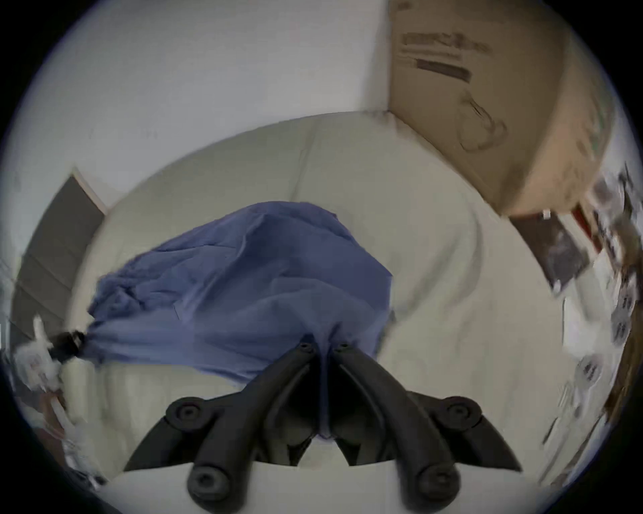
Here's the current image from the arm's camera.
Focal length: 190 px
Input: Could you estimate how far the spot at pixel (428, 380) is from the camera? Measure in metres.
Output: Roughly 0.136 metres from the viewpoint.
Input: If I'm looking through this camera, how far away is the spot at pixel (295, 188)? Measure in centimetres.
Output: Roughly 30.5 centimetres from the viewpoint.
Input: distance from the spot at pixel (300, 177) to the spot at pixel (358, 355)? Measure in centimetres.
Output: About 31.2 centimetres, straight-line.
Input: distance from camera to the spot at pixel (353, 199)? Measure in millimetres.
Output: I'd say 273 millimetres.
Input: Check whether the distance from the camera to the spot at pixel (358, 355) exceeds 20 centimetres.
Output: no
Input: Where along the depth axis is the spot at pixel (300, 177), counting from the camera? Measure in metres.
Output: Roughly 0.322 metres from the viewpoint.
